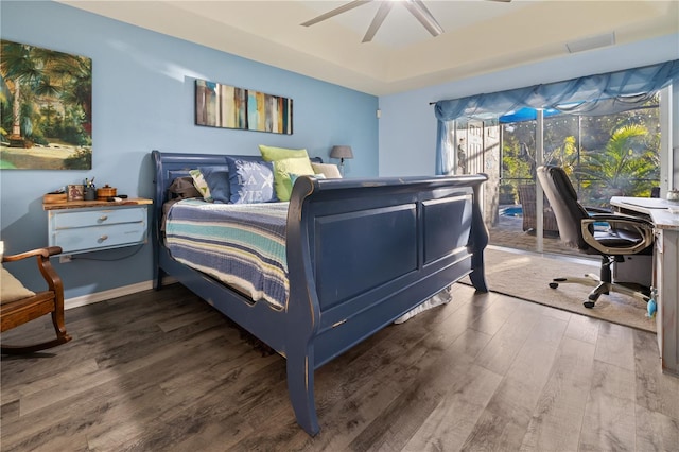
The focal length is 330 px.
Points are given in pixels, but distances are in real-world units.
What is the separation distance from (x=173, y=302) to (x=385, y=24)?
3.68m

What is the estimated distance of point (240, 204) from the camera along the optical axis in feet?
8.68

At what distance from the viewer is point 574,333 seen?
2.05 meters

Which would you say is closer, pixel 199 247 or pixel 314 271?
pixel 314 271

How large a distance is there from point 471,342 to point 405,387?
0.64 meters

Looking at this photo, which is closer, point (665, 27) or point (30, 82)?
point (30, 82)

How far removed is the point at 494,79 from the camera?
14.0 feet

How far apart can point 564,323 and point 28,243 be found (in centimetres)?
380

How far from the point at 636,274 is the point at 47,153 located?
473 centimetres

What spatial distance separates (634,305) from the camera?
245cm

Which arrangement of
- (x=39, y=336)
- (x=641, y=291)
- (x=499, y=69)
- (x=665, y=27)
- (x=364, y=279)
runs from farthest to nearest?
(x=499, y=69), (x=665, y=27), (x=641, y=291), (x=39, y=336), (x=364, y=279)

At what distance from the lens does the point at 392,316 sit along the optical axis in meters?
1.75

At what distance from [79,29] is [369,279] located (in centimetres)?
293

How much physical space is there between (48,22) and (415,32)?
11.6ft

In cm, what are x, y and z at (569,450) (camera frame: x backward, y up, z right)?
(-117, -79, 81)

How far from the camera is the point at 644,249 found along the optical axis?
7.72 feet

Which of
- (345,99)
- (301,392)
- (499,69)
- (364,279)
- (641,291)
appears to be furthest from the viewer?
(345,99)

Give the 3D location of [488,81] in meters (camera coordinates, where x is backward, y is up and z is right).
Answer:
(-4.33, 1.90, 1.95)

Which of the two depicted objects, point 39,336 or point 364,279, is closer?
point 364,279

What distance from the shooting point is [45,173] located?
2436 mm

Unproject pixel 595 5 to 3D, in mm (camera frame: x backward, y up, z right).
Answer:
(-3045, 2030, 2363)

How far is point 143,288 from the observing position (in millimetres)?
2979

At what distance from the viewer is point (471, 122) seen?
5.05 m
